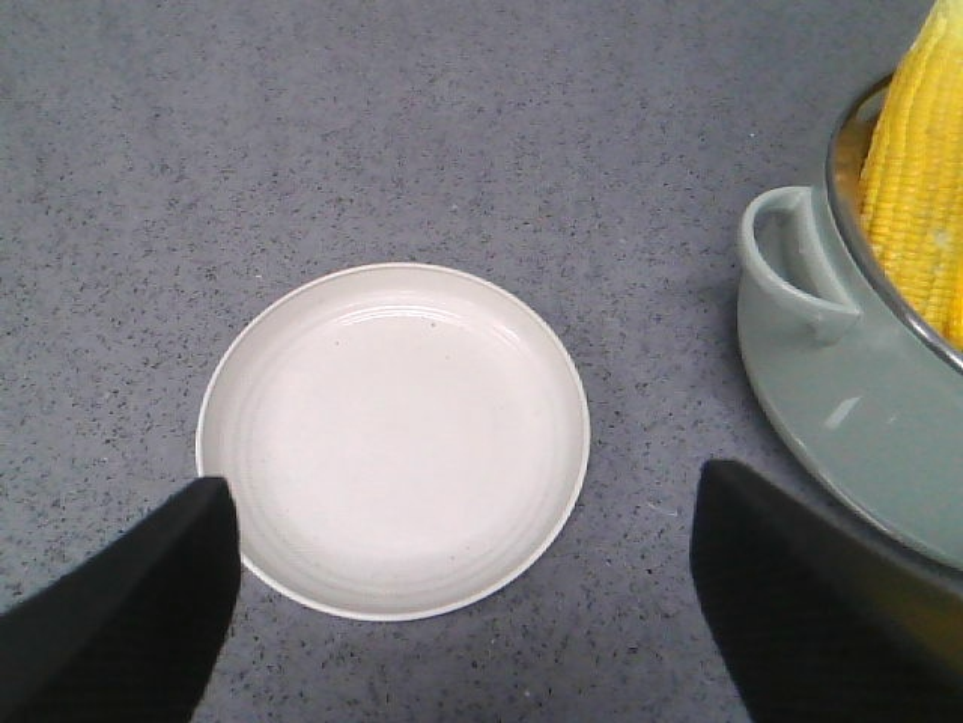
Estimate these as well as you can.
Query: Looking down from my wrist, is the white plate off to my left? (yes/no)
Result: yes
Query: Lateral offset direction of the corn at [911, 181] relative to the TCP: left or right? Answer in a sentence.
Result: From the hand's current position, the corn at [911, 181] is to the right.
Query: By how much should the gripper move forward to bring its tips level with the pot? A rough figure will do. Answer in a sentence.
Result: To be level with the pot, the gripper must still advance 18cm.
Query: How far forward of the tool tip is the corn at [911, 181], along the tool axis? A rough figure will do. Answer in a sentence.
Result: Moving straight along its axis, the tool tip reaches the level of the corn at [911, 181] after 23cm.
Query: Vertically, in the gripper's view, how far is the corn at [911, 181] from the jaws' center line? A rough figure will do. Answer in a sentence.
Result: In the end effector frame, the vertical misalignment between the approach axis and the corn at [911, 181] is 1cm up.
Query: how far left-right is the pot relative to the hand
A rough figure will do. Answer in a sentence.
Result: Measured left/right from the fingertips, the pot sits 17cm to the right.
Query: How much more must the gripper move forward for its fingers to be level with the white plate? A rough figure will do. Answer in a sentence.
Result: Looking down the gripper's axis, the fingertips are behind the white plate by 25cm.
